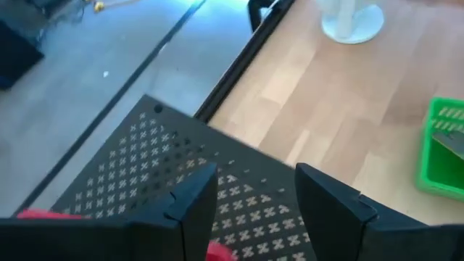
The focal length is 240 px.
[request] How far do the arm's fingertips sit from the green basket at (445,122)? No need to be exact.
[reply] Estimated at 12 inches.
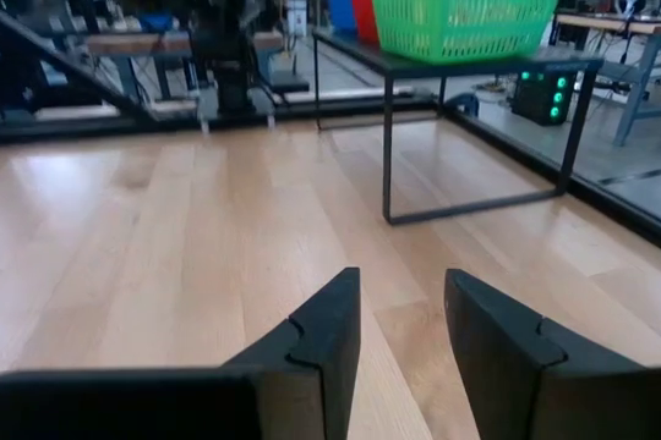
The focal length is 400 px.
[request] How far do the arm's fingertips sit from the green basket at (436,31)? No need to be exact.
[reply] Estimated at 11 inches.
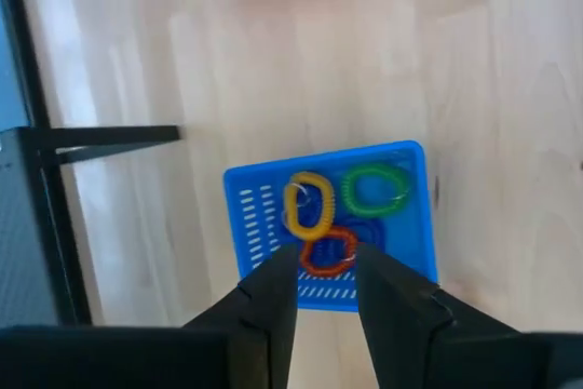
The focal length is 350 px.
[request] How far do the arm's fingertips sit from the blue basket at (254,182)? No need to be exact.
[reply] Estimated at 8 inches.
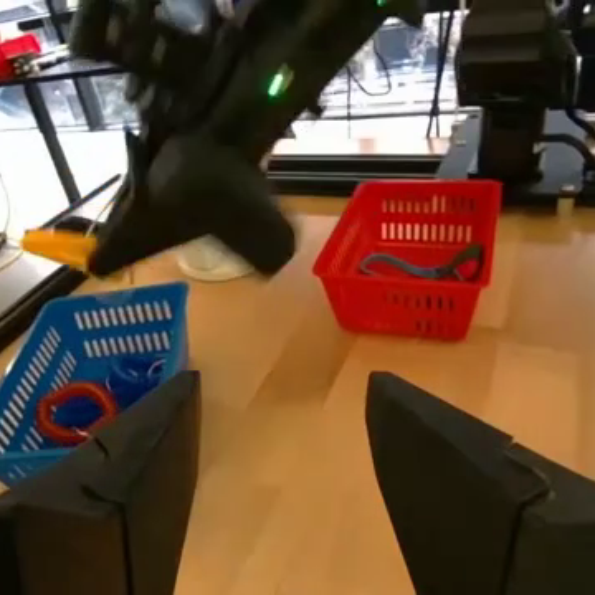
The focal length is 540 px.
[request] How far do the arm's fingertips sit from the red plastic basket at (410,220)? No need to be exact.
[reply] Estimated at 16 inches.
